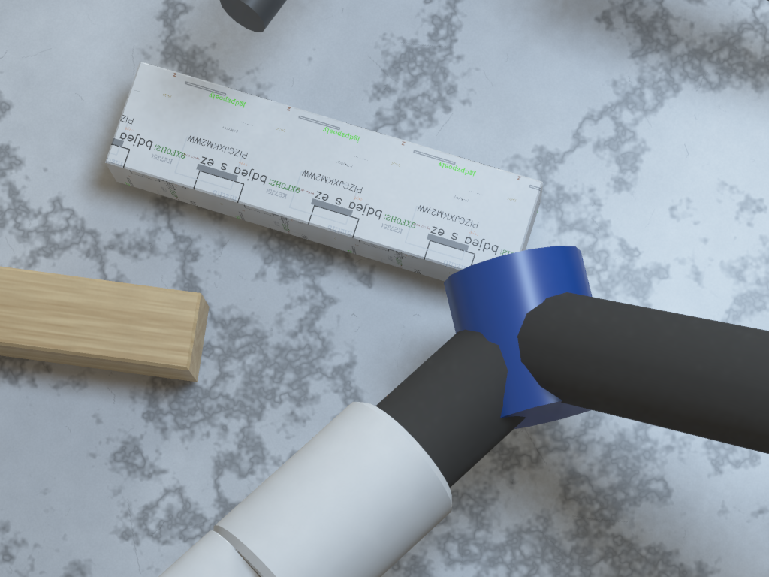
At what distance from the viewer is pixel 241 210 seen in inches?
43.48

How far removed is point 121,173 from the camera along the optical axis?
43.59 inches

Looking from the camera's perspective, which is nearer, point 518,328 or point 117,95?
point 518,328

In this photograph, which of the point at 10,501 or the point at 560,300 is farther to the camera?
the point at 10,501

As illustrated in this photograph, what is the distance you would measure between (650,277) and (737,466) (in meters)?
0.091

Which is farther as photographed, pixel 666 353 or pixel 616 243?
pixel 616 243

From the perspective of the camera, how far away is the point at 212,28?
1.143 meters

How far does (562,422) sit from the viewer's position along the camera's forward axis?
43.45 inches

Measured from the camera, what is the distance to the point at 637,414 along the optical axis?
3.109ft

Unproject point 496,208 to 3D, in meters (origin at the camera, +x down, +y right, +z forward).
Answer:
(-0.034, 0.048, 1.084)

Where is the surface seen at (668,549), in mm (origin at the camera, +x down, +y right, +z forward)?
(113, 123, 1092)

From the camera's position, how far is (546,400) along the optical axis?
0.989 m

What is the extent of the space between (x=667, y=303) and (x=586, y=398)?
6.12 inches

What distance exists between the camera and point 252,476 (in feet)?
3.622

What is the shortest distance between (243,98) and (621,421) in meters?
0.217

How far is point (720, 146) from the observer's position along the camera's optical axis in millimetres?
1124

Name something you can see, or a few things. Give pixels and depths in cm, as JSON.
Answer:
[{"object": "box", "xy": [318, 176], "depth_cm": 108.9}]

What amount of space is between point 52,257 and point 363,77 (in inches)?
6.33
